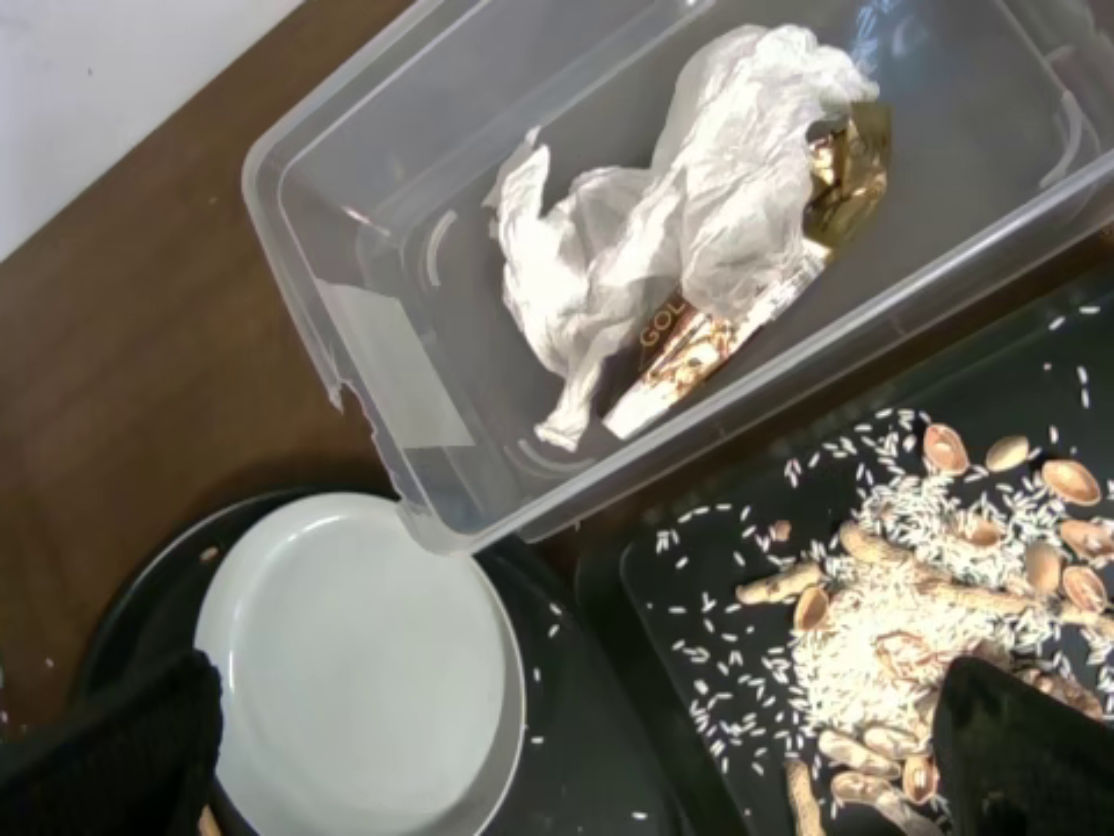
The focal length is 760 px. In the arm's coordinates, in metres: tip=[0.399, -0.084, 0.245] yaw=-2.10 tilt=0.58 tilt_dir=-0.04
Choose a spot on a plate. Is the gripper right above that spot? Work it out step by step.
Plate: pixel (356, 639)
Going straight down, the gripper lands at: (741, 541)
Error right in the picture ≈ -0.193 m
Error up in the picture ≈ -0.056 m
Picture right, in the arm's axes = (cos(yaw), sin(yaw)) = (cos(-2.10), sin(-2.10)) = (-0.505, -0.863)
Picture up, in the arm's axes = (-sin(yaw), cos(yaw)) = (0.863, -0.505)
Move = error right * picture right + error up * picture up = -0.193 * (-0.505, -0.863) + (-0.056) * (0.863, -0.505) = (0.049, 0.195) m
Goal = tip + move = (0.399, -0.084) + (0.049, 0.195) = (0.448, 0.111) m
Length of the move = sqrt(0.049^2 + 0.195^2) = 0.201 m
Lined up (within 0.02 m)? 0.201 >= 0.02, so no
